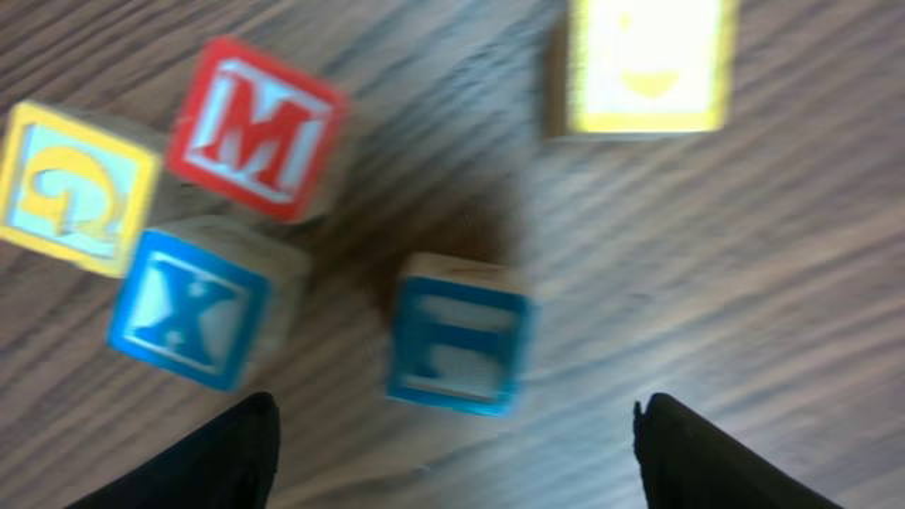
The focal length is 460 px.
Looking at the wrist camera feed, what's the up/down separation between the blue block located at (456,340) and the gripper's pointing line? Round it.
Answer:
Should be 1 cm up.
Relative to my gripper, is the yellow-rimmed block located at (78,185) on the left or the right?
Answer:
Left for the yellow-rimmed block located at (78,185).
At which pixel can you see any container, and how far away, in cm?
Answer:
No container in view, so I can't say.
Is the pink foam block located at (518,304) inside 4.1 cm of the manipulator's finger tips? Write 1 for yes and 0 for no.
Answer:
This photo doesn't show any pink foam block.
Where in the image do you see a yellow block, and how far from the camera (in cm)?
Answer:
(651,64), 9 cm
